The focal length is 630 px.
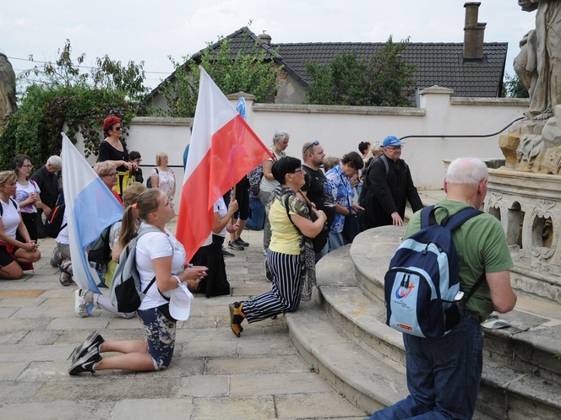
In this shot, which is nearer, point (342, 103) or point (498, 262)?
point (498, 262)

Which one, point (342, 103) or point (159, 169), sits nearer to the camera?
point (159, 169)

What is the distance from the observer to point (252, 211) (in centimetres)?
1197

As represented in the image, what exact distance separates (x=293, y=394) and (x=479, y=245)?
211 cm

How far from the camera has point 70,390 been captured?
481cm

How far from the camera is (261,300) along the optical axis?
5870mm

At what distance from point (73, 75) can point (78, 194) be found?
1569cm

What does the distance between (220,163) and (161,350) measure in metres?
1.72

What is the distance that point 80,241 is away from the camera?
21.2 ft

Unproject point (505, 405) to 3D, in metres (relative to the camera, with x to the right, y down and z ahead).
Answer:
(1.39, 1.21, 3.89)

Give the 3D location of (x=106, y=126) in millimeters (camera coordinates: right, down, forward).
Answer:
(-2536, -1222, 9139)

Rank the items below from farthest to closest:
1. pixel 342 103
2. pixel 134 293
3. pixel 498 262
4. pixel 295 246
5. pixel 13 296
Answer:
pixel 342 103
pixel 13 296
pixel 295 246
pixel 134 293
pixel 498 262

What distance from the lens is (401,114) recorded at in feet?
47.0

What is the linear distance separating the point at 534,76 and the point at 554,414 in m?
4.41

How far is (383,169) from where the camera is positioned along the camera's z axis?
27.5ft

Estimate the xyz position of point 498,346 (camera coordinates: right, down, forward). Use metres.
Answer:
(1.46, 0.91, 4.22)

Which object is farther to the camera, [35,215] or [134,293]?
[35,215]

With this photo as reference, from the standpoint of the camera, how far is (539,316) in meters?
4.62

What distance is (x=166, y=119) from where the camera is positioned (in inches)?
559

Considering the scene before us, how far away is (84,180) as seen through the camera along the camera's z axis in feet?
21.5

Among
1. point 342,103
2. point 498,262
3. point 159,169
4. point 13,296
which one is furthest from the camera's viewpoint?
point 342,103

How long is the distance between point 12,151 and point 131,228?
1003 centimetres

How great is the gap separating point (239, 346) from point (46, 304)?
278 centimetres
